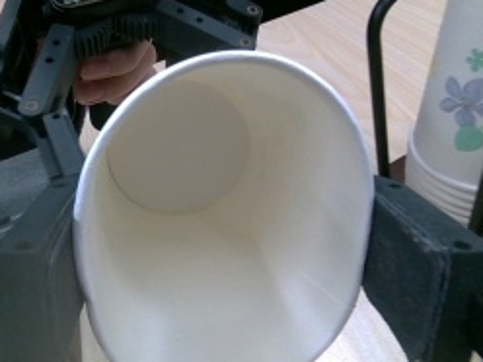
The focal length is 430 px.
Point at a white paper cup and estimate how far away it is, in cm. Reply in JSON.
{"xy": [224, 199], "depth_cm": 15.2}
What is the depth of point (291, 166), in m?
0.11
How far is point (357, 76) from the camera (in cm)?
37.4
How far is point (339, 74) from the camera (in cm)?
38.2
